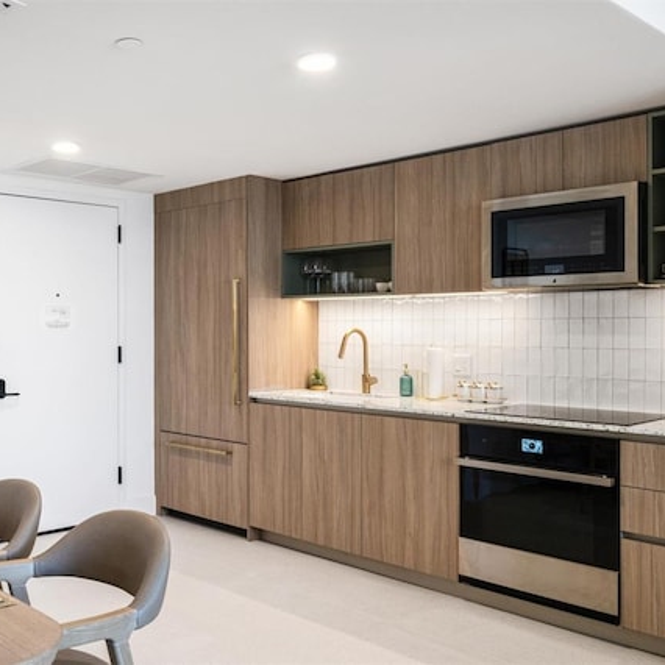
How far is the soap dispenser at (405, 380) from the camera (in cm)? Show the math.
Edge pixels: (406, 364), (406, 397)
Actual span ≈ 19.6 cm
Span in the image = 397 - 364 = 33 px
Focal length ≈ 790 px
Distance = focal length * actual span / span in the image = 790 * 19.6 / 33 = 469.2 cm
